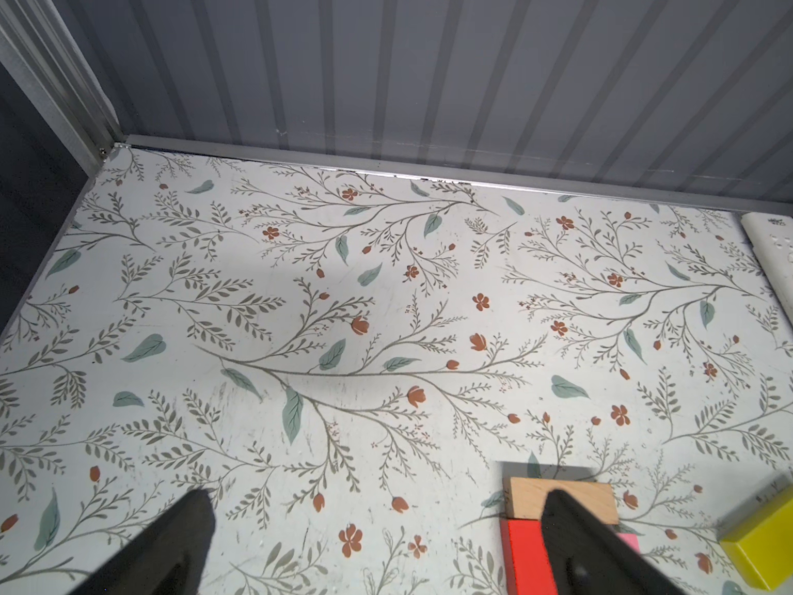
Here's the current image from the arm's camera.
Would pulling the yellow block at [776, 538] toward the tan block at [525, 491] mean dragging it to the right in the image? No.
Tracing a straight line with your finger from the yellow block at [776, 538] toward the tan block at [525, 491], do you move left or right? Left.
